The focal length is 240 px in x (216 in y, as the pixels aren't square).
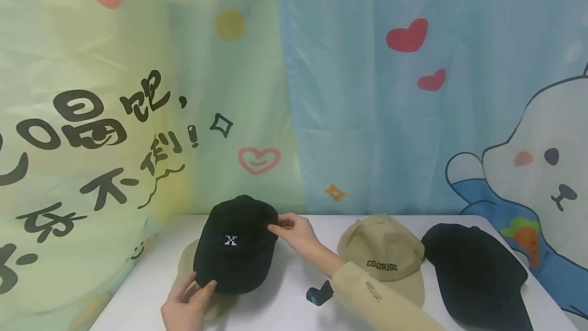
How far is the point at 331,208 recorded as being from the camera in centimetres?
77.6

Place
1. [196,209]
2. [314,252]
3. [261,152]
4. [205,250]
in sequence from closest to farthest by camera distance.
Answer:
[314,252] → [205,250] → [261,152] → [196,209]

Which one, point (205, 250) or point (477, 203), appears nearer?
point (205, 250)

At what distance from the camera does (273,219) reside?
567 mm

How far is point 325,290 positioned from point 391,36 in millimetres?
560

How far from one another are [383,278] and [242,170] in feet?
1.607

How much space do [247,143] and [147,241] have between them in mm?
436

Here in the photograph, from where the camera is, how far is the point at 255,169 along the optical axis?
727 mm

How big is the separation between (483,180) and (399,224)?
0.848 feet

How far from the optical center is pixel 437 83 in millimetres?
532

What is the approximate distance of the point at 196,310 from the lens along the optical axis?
42.8 cm

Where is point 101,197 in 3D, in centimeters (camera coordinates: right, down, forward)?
(-41.9, 7.7, 51.9)

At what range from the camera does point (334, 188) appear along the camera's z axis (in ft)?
2.369

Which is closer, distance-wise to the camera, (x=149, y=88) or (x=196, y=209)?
(x=149, y=88)

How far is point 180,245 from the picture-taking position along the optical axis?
2.374 ft

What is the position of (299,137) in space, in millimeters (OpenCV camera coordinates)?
(13, -82, 650)

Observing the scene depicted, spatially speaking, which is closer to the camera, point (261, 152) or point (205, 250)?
point (205, 250)

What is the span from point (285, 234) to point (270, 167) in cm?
26.7

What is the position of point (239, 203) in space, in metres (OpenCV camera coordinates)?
(-0.130, 0.101, 0.582)

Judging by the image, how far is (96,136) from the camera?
0.467 meters

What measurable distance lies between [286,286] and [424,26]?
685 millimetres

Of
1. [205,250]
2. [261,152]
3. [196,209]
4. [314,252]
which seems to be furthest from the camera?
[196,209]

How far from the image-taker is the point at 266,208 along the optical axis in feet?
1.859
